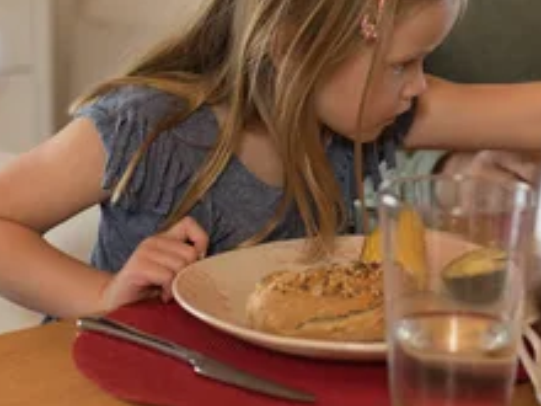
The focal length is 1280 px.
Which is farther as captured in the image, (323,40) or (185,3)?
(185,3)

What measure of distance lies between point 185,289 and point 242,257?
0.11 meters

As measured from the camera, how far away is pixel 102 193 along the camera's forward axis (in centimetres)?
134

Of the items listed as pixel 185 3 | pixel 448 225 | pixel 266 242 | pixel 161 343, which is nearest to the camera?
pixel 448 225

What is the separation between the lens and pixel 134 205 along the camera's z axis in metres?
1.37

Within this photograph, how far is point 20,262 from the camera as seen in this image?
1.24 meters

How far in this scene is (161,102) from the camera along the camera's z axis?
138 cm

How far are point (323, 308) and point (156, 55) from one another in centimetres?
61

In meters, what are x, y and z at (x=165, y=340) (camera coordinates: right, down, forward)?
(-0.07, 0.10, 0.93)

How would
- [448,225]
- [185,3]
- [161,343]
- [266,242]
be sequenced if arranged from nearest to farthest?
1. [448,225]
2. [161,343]
3. [266,242]
4. [185,3]

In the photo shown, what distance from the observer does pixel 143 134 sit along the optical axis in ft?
4.41

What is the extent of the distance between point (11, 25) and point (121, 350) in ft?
7.33

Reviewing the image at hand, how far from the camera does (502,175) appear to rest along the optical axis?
0.74 meters

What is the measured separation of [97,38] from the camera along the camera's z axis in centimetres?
353

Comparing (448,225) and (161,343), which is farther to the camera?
(161,343)

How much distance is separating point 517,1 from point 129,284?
127cm

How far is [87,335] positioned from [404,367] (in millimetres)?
281

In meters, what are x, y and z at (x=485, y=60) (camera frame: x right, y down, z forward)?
(0.36, -0.24, 2.15)

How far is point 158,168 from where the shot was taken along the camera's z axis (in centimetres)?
136

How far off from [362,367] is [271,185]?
20.8 inches

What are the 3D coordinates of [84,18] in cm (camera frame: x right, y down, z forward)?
(-51, -51, 358)

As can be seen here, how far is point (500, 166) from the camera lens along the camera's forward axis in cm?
76

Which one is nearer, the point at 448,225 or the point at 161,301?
the point at 448,225
